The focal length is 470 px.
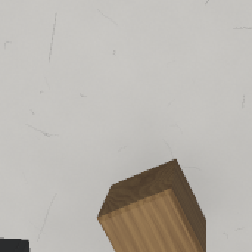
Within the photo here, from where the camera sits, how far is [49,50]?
176 millimetres

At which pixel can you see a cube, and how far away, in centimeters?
(154, 221), 16.0 centimeters

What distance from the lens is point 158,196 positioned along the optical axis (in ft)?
0.515

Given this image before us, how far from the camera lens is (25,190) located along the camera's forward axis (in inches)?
7.71

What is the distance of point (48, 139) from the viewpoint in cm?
18.7
